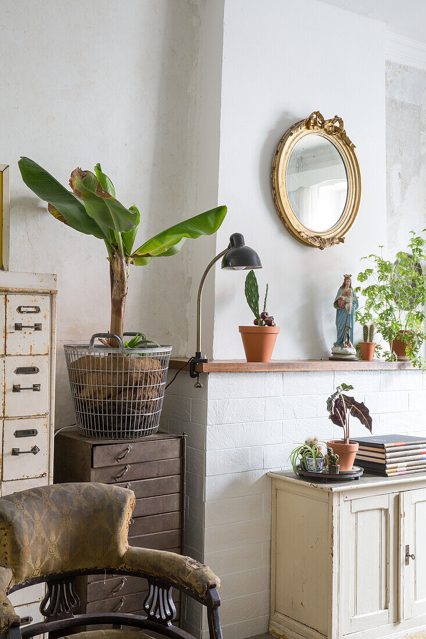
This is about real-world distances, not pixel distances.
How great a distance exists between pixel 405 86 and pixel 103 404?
2.96m

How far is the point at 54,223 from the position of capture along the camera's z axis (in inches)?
101

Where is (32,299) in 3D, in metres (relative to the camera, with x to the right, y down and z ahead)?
(-0.62, -0.07, 2.05)

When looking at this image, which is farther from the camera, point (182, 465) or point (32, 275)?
point (182, 465)

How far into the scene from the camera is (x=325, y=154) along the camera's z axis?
319cm

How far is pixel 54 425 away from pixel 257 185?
1505 millimetres

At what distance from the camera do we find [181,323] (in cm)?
294

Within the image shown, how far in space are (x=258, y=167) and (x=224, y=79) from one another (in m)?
0.44

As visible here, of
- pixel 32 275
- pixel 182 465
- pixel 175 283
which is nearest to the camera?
pixel 32 275

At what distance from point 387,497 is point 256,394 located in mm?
719

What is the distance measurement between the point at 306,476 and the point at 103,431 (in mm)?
894

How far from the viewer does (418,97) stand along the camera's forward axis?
12.9 feet

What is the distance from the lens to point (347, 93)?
3312mm

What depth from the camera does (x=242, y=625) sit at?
264 centimetres

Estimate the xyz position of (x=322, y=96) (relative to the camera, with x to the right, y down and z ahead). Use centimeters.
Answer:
(59, -121, 321)

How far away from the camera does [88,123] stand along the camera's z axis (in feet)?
8.71

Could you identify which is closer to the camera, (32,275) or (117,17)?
(32,275)

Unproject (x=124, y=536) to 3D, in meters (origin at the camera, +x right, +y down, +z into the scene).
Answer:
(-0.24, 0.59, 1.63)

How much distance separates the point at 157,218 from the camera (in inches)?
113

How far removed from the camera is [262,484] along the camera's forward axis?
2736mm

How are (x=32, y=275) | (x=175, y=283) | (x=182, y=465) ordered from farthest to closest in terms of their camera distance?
(x=175, y=283) > (x=182, y=465) > (x=32, y=275)

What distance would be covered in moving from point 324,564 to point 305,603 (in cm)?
23
